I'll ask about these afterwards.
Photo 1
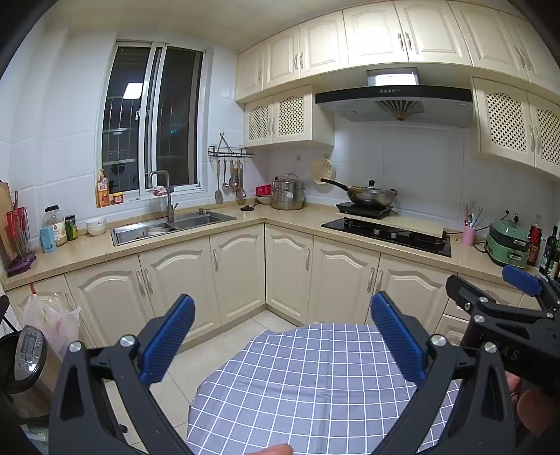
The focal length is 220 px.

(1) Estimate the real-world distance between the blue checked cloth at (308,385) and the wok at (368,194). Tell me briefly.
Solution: Approximately 41.8 inches.
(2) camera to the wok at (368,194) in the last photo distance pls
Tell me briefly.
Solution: 45.7 inches, roughly.
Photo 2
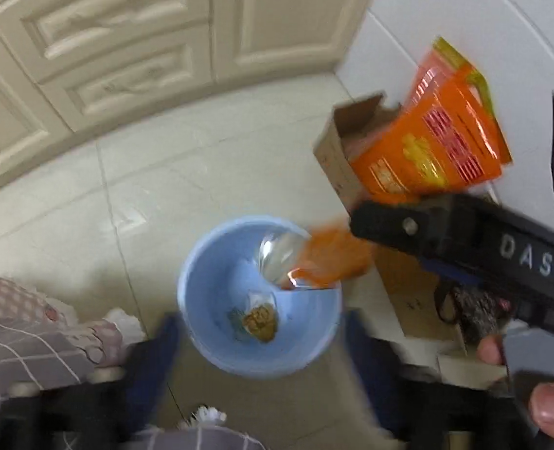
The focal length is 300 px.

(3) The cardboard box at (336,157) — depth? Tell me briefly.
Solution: Estimated at 25.8 inches.
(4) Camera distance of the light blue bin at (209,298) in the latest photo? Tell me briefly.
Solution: Estimated at 22.0 inches.
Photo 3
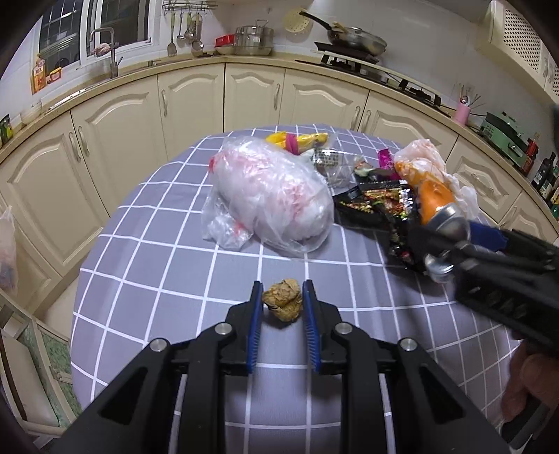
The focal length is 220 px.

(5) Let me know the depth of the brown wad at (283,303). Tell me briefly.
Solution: 4.4 inches, roughly.
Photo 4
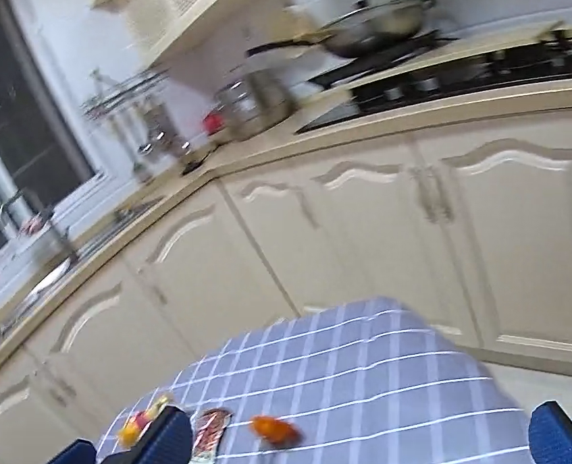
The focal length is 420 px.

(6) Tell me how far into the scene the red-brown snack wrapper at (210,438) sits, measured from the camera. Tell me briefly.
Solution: Somewhere near 14.8 inches.
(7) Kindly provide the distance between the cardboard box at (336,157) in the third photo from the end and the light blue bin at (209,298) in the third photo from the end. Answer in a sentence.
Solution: It comes to 16.0 inches.
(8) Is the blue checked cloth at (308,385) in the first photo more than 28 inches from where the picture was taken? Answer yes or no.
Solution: No
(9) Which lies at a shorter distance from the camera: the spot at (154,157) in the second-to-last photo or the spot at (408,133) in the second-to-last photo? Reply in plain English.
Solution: The spot at (408,133) in the second-to-last photo, by the look of it.
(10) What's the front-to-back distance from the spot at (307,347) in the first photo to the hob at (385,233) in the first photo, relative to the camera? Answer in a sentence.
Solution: I'd say 22.9 inches.
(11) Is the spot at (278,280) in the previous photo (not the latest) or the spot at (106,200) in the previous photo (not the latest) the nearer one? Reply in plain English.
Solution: The spot at (278,280) in the previous photo (not the latest), it seems.
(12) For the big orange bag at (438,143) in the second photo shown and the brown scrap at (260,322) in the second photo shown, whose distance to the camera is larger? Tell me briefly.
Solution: Probably the brown scrap.
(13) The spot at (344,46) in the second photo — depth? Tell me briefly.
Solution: Roughly 30.3 inches.
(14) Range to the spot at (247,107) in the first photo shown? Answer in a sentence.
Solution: It's 68.8 inches away.
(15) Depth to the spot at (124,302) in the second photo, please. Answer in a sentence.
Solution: The depth is 24.9 inches.
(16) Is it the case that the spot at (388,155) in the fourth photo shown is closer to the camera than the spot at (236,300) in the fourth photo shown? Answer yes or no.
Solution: Yes
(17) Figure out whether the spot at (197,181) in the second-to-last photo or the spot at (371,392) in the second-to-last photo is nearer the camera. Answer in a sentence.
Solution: The nearer one is the spot at (371,392) in the second-to-last photo.
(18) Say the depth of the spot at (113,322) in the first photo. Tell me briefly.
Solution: Approximately 31.6 inches.
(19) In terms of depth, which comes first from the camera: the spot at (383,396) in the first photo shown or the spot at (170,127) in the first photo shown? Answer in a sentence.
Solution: The spot at (383,396) in the first photo shown is nearer.
